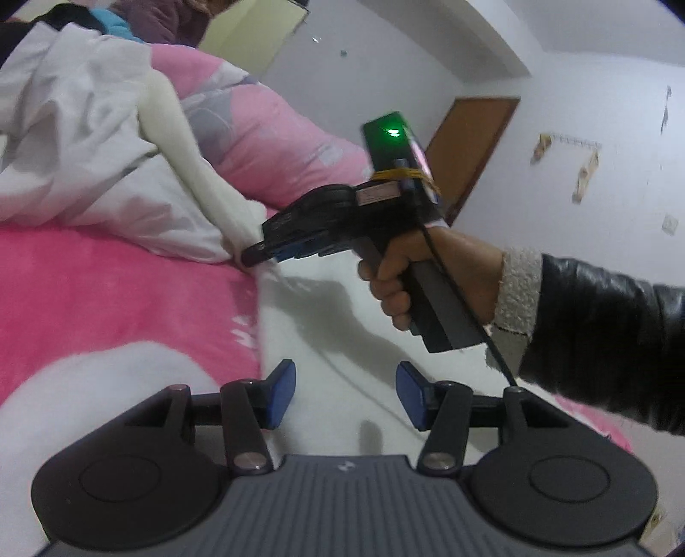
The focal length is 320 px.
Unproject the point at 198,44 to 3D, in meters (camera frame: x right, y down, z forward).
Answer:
(-0.469, -0.795, 0.698)

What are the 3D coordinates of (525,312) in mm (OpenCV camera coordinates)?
(126, 13, 197)

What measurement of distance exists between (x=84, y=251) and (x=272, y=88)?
101.80 inches

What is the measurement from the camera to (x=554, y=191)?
155.7 centimetres

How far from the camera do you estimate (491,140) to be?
205.5cm

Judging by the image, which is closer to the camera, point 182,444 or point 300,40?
point 182,444

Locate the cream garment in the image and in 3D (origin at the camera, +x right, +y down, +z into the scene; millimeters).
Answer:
(187,156), at (-172, -149, 291)

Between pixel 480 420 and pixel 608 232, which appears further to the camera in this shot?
pixel 608 232

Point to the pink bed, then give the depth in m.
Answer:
(107,296), 0.144 m

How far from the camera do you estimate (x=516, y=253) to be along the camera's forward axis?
0.690 ft

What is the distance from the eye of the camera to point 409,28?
6.917ft

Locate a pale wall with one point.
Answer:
(600, 107)

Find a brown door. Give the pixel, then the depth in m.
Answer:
[467,150], 2.248 m

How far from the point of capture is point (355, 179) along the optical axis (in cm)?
76.8

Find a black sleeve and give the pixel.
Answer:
(608, 339)

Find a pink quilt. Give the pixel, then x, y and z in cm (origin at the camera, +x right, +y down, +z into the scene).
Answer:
(266, 129), at (-16.3, -33.6, 57.3)

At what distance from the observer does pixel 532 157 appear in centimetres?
174.5

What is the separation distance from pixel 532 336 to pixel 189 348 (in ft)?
0.718

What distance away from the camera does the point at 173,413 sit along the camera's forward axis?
77 millimetres

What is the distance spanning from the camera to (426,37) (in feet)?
7.183

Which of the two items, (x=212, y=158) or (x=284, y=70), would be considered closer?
(x=212, y=158)

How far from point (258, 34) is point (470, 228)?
2028mm

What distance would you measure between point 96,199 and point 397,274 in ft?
0.789
